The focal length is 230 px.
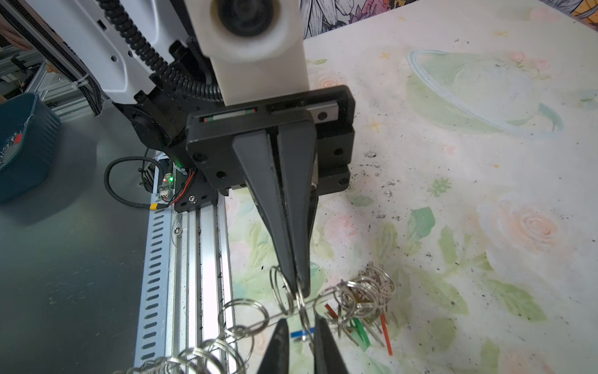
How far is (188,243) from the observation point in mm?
338

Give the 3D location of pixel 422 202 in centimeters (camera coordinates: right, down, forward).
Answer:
(16.9, 2.1, 30.9)

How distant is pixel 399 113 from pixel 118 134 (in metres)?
0.579

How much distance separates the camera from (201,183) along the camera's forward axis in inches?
14.89

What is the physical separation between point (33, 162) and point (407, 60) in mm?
756

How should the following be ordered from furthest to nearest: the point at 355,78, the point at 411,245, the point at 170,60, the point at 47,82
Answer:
1. the point at 47,82
2. the point at 355,78
3. the point at 411,245
4. the point at 170,60

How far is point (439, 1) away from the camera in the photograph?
1.814ft

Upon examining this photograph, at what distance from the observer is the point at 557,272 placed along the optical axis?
24.3 cm

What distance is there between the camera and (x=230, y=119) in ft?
0.442

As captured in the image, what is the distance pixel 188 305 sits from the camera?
0.967ft

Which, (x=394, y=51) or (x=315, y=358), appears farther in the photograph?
(x=394, y=51)

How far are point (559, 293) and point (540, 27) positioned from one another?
1.573 feet

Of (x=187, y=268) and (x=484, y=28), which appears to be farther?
(x=484, y=28)

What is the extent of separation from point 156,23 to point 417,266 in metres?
0.343

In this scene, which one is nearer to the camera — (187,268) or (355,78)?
(187,268)

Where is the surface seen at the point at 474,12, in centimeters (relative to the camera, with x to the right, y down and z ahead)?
(37.6, -34.8, 50.7)

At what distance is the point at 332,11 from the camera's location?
0.593 m

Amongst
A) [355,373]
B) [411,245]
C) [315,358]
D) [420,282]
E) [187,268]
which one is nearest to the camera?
[315,358]

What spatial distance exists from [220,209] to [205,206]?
28 millimetres

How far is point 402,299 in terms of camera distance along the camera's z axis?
254 mm

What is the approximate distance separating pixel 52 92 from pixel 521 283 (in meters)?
1.086

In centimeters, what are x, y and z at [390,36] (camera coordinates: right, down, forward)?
(20.1, -30.8, 51.8)

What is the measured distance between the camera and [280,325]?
8.2 cm
